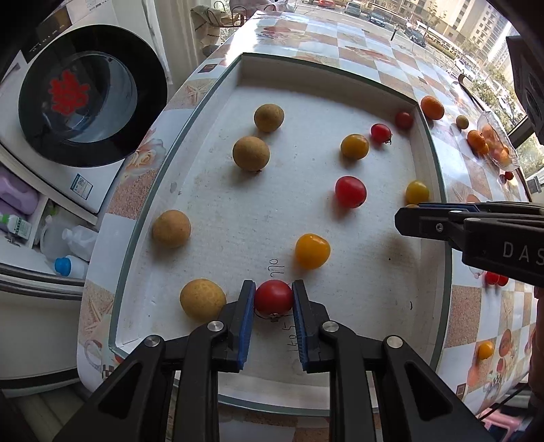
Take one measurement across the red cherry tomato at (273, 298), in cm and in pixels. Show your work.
Real size ≈ 2.2 cm
Edges: (273, 279), (273, 318)
Size in pixels = 318 - 279 = 39 px
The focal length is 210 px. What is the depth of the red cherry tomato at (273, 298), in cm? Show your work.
Distance = focal length * real size / size in pixels = 210 * 2.2 / 39 = 11.8 cm
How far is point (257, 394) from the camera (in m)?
0.099
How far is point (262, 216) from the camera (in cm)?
14.4
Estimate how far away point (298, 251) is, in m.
0.123
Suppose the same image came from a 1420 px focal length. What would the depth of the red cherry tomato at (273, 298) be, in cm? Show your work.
Distance = focal length * real size / size in pixels = 1420 * 2.2 / 39 = 80.1 cm
